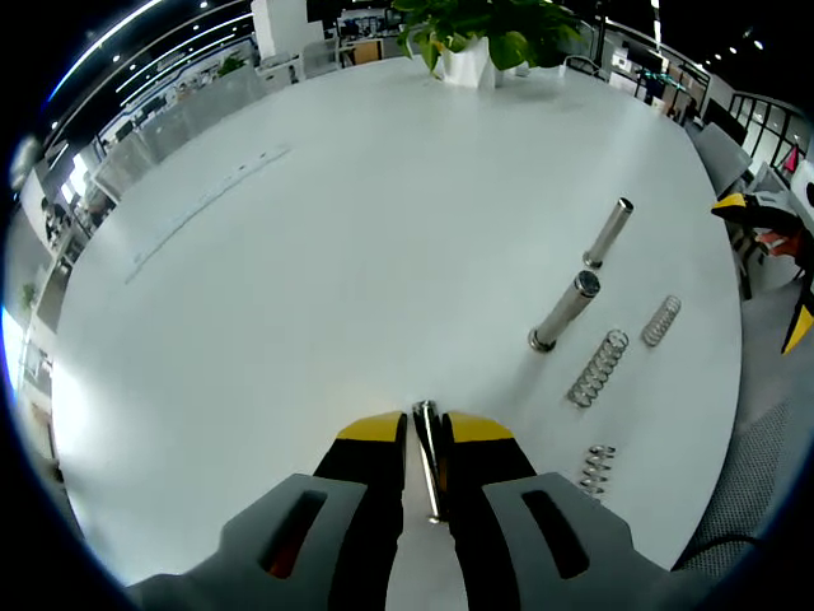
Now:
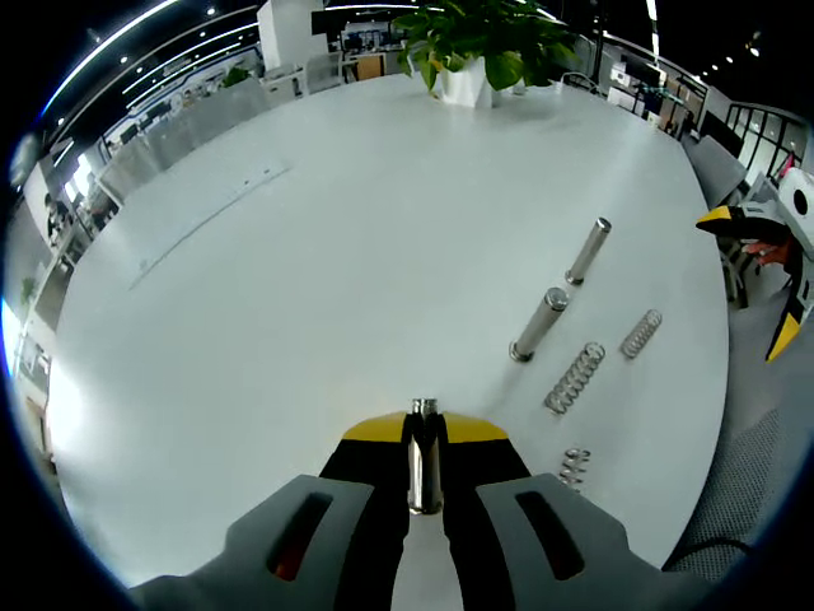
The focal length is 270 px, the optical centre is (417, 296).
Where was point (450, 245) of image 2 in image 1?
[461, 225]
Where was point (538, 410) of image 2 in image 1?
[561, 403]
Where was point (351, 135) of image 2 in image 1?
[351, 117]
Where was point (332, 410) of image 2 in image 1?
[337, 409]
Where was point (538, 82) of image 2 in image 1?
[542, 63]
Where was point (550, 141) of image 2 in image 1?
[556, 122]
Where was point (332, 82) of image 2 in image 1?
[329, 67]
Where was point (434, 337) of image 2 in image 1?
[447, 326]
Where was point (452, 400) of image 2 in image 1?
[463, 395]
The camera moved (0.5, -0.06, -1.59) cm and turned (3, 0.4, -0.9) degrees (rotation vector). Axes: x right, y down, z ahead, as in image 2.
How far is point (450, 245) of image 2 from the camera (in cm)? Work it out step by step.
In image 1: (461, 225)
Lens distortion: small
With the camera's turn undone = (461, 225) rotated by (-3, -0.4, 0.9) degrees = (460, 241)
Parallax in x = 460 - 450 = 10 px
Pixels from centre = 460 - 417 = 43 px
Depth = (focal length * move right - pixels from centre * move ahead) / parallax = (270 * 0.5 - 43 * (-1.59)) / 10 = (135 - (-68.37)) / 10 = 203.37 / 10 = 20.3 cm
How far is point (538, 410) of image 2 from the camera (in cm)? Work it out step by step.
In image 1: (561, 403)
Lens distortion: too large to triangulate
Depth ≈ 13.4 cm
